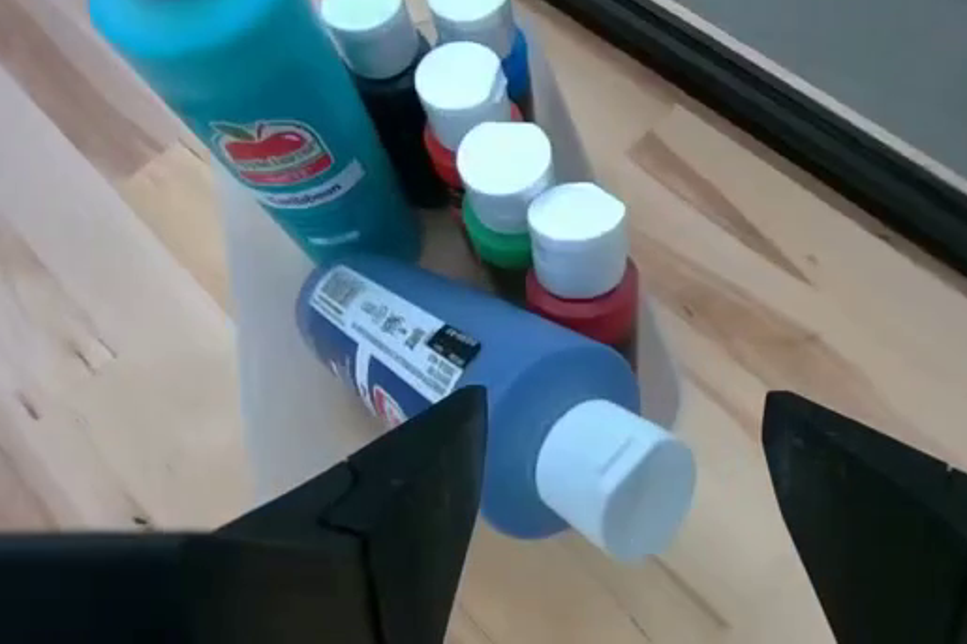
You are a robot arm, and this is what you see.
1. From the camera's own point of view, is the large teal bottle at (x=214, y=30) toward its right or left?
left
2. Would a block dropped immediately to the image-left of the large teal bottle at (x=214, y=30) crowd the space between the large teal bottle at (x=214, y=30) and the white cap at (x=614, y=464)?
no
